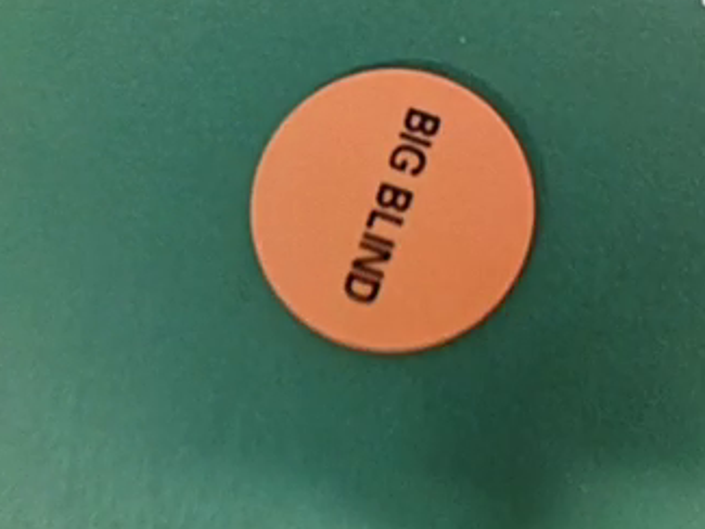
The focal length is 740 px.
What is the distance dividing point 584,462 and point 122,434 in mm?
86

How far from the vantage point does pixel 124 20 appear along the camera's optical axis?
13.4 cm

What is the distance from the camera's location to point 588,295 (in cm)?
12.7

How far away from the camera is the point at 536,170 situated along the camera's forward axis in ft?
0.422

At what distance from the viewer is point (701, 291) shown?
0.412ft

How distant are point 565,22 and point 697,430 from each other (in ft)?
0.266

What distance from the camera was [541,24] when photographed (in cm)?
12.9

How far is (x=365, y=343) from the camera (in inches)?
5.01

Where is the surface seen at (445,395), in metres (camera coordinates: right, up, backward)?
(0.016, -0.023, -0.128)

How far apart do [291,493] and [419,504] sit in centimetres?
2.3

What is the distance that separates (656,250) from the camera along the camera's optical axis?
12.6 centimetres

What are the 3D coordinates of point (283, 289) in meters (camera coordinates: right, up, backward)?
(-0.012, -0.004, -0.129)

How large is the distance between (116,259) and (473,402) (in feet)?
0.231

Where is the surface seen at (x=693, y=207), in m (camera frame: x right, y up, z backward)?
(0.063, 0.011, -0.126)

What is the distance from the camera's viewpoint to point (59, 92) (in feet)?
0.440

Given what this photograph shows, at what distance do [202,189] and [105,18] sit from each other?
4.1 centimetres

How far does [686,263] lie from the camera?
4.96 inches

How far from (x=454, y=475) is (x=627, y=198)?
60 millimetres
